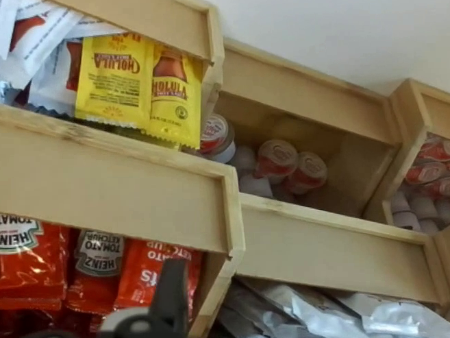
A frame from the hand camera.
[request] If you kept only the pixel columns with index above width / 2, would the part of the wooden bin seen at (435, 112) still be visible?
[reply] yes
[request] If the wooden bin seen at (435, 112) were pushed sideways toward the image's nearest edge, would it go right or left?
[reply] right
